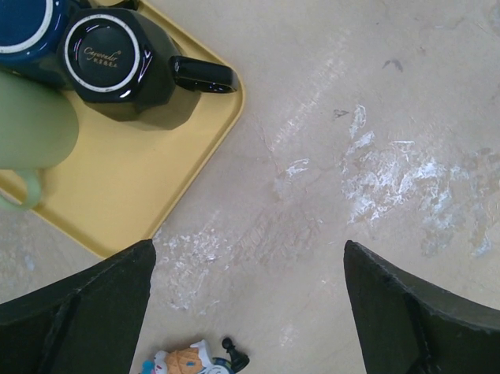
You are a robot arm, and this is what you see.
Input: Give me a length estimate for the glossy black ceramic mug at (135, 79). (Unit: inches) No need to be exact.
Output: 5 in
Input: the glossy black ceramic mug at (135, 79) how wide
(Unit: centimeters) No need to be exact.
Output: 7 cm
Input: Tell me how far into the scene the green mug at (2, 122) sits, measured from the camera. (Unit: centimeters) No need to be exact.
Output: 24 cm
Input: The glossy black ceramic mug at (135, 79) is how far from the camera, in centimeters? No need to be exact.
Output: 21 cm
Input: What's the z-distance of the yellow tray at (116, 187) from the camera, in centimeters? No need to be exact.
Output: 33 cm
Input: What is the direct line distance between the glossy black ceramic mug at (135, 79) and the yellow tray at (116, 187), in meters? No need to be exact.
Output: 0.15 m
